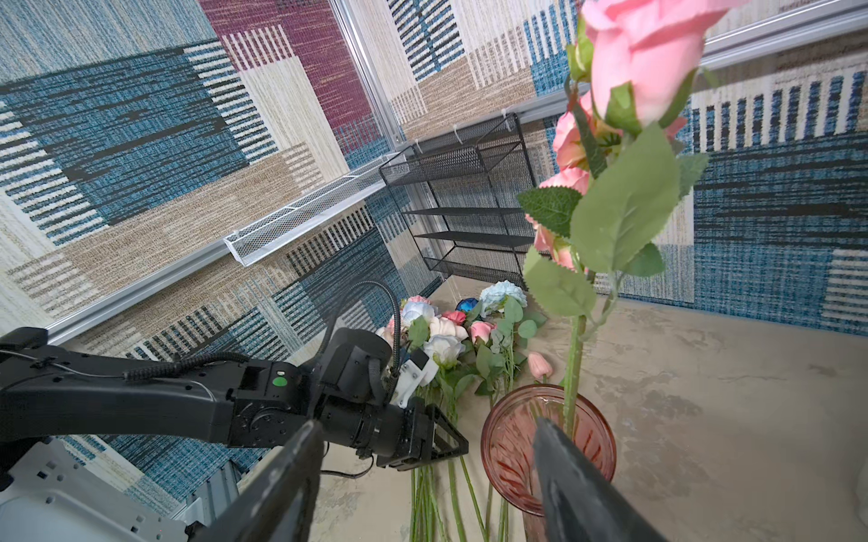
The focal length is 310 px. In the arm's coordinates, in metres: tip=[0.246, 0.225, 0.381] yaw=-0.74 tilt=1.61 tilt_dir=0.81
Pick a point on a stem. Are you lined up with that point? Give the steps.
Stem: pixel (468, 477)
Spot straight below the gripper: below the image
Error right in the image ≈ -0.083 m
Error up in the image ≈ 0.227 m
Image right, in the arm's axes = (cos(yaw), sin(yaw)) = (cos(-0.74), sin(-0.74)) = (0.738, -0.674)
Image up, in the arm's axes = (-sin(yaw), cos(yaw)) = (0.674, 0.738)
Move = error right × image right + error up × image up = -0.083 × (0.738, -0.674) + 0.227 × (0.674, 0.738) = (0.092, 0.223) m
Goal = tip + move = (0.246, 0.225) + (0.092, 0.223) = (0.338, 0.448) m
Length of the move = √(0.092² + 0.223²) = 0.241 m
Lined up (within 0.02 m)? 0.241 ≥ 0.02, so no
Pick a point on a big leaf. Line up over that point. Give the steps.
Big leaf: pixel (622, 213)
Spot straight below the gripper: below the image
Error right in the image ≈ 0.110 m
Error up in the image ≈ 0.093 m
Image right, in the arm's axes = (cos(yaw), sin(yaw)) = (cos(-0.74), sin(-0.74)) = (0.738, -0.674)
Image up, in the arm's axes = (-sin(yaw), cos(yaw)) = (0.674, 0.738)
Move = error right × image right + error up × image up = 0.110 × (0.738, -0.674) + 0.093 × (0.674, 0.738) = (0.144, -0.006) m
Goal = tip + move = (0.246, 0.225) + (0.144, -0.006) = (0.390, 0.219) m
Length of the move = √(0.144² + (-0.006)²) = 0.144 m
Lined up before moving (within 0.02 m)? 0.144 ≥ 0.02, so no
